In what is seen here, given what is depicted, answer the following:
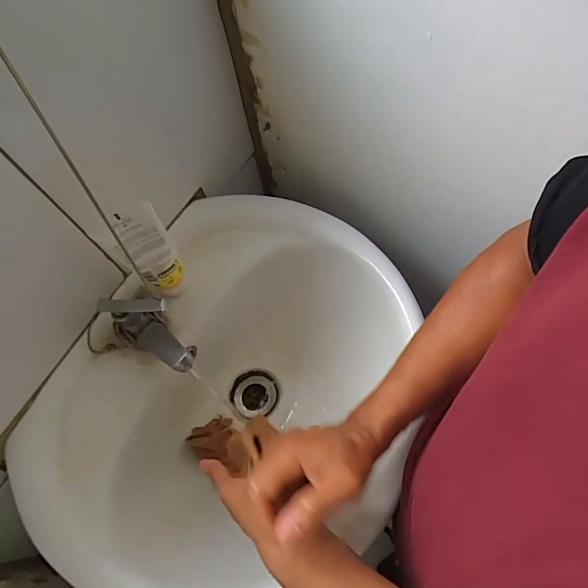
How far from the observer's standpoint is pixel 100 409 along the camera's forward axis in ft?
1.786

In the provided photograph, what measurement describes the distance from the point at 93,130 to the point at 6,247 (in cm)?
23.9

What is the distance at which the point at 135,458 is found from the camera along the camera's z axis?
53.7cm

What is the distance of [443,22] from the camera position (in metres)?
0.350

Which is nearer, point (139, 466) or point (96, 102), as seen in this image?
point (139, 466)

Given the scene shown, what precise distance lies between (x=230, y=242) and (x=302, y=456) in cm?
32.7

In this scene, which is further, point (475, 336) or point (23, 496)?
point (23, 496)

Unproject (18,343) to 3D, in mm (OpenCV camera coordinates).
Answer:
(-300, 54, 510)

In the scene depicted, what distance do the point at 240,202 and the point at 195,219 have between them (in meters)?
0.062

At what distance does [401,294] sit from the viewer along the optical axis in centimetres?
50.4

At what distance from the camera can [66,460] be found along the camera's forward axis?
506 mm

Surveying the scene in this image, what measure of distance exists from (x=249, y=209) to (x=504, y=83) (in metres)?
0.331

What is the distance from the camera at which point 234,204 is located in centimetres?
57.8

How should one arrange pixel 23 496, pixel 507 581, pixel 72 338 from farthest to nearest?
pixel 72 338 > pixel 23 496 > pixel 507 581

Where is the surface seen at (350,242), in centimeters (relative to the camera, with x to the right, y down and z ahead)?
(7.3, -6.5, 53.6)

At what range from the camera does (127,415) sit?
1.819ft

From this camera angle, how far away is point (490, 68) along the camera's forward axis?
35.3 cm

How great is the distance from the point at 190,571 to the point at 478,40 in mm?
569

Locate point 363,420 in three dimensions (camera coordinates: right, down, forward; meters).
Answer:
(0.061, 0.107, 0.361)

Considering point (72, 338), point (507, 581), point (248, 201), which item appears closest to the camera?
point (507, 581)

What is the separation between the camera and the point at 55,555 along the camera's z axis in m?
0.447

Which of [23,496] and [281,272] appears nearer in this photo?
[23,496]

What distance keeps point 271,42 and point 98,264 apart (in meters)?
0.302
